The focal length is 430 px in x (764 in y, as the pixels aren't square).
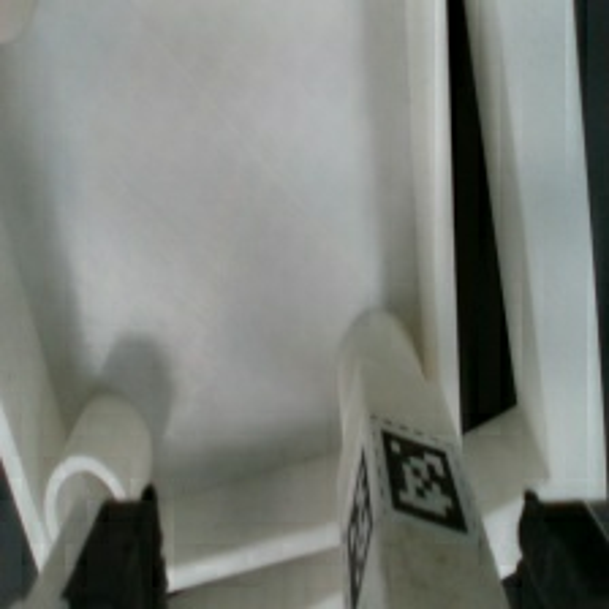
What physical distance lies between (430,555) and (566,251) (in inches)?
3.13

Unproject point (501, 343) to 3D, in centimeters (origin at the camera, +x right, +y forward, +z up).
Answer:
(8.0, 17.8, -1.0)

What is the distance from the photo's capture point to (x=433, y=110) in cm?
14.1

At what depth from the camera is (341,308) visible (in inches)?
6.79

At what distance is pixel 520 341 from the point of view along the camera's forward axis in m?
0.163

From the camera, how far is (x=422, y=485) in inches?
4.63

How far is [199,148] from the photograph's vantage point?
15.7 centimetres

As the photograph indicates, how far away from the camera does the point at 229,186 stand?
0.160 meters

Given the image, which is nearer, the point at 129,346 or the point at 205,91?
the point at 205,91

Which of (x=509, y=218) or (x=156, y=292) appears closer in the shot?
(x=509, y=218)

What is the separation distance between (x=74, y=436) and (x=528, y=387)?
6.88 inches

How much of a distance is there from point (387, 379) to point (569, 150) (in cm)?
6.8

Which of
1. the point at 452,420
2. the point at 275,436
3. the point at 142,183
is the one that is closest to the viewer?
the point at 452,420

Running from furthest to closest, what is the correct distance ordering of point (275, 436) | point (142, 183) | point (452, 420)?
1. point (275, 436)
2. point (142, 183)
3. point (452, 420)

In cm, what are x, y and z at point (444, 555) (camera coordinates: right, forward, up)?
(3.3, 10.4, -3.5)

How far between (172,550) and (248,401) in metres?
0.046

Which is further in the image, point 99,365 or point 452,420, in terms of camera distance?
point 99,365

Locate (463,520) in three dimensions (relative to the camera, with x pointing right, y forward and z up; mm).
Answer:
(41, 113, -33)

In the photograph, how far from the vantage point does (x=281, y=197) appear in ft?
0.530

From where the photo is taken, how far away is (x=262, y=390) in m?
0.181

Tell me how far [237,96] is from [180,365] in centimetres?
6.7

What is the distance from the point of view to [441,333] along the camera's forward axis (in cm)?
14.7

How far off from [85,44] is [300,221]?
0.082m
